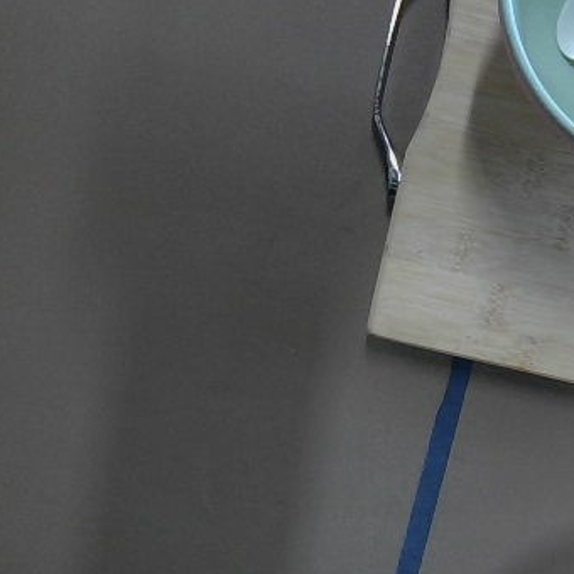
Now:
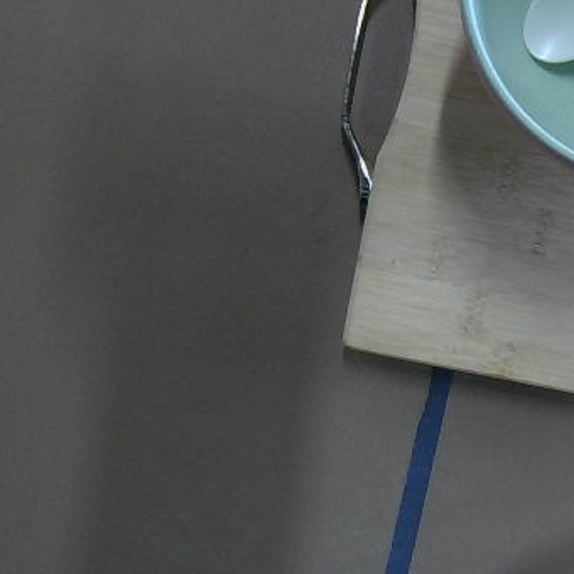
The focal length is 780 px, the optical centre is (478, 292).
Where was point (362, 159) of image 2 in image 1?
[391, 151]
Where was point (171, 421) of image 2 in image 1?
[194, 402]
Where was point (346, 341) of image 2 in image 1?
[371, 329]
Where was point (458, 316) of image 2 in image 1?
[480, 308]
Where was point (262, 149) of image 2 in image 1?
[294, 138]
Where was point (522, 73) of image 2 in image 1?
[554, 69]
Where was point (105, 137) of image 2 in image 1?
[141, 121]
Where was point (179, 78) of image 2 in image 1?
[215, 66]
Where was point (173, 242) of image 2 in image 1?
[203, 226]
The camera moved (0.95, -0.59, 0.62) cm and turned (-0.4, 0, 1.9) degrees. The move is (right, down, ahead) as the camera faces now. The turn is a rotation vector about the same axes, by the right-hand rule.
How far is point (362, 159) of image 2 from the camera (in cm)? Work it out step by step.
In image 1: (391, 151)
Lens distortion: small
Without the rotation = (391, 151) rotated by (0.4, 0, -1.9) degrees = (386, 148)
Disparity in x = 386 − 362 = 24 px
Pixels from centre = 386 − 478 = -92 px
Depth = (focal length × move right − pixels from centre × move ahead) / disparity = (780 × 0.95 − (-92) × 0.62) / 24 = (741 − (-57.04)) / 24 = 798.04 / 24 = 33.3 cm
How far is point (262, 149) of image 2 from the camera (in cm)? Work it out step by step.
In image 1: (294, 138)
Lens distortion: small
Without the rotation = (294, 138) rotated by (0.4, 0, -1.9) degrees = (289, 139)
Disparity in x = 289 − 262 = 27 px
Pixels from centre = 289 − 478 = -189 px
Depth = (focal length × move right − pixels from centre × move ahead) / disparity = (780 × 0.95 − (-189) × 0.62) / 27 = (741 − (-117.18)) / 27 = 858.18 / 27 = 31.8 cm
